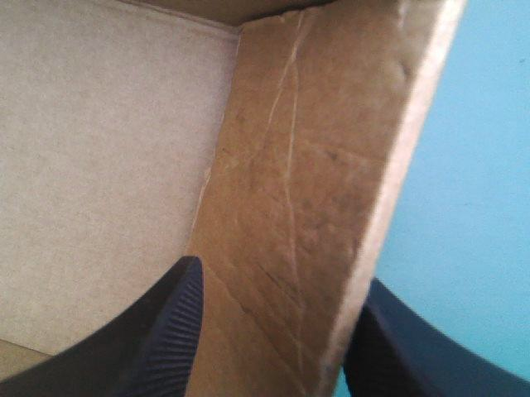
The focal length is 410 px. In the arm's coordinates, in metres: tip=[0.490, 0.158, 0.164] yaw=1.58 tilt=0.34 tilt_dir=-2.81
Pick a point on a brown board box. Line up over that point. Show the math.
Brown board box: pixel (168, 134)
Spot straight below the gripper: (268, 286)
Error right in the picture: about -0.054 m
Error up in the picture: about 0.049 m
Picture right, in the arm's axes = (cos(yaw), sin(yaw)) = (cos(1.58), sin(1.58)) = (-0.009, 1.000)
Picture up, in the arm's axes = (-sin(yaw), cos(yaw)) = (-1.000, -0.009)
Move = error right * picture right + error up * picture up = -0.054 * (-0.009, 1.000) + 0.049 * (-1.000, -0.009) = (-0.049, -0.054) m
Goal = tip + move = (0.490, 0.158) + (-0.049, -0.054) = (0.441, 0.104) m
Distance to move = sqrt((-0.049)^2 + (-0.054)^2) = 0.073 m
Lined up already (within 0.02 m)? 0.073 >= 0.02, so no
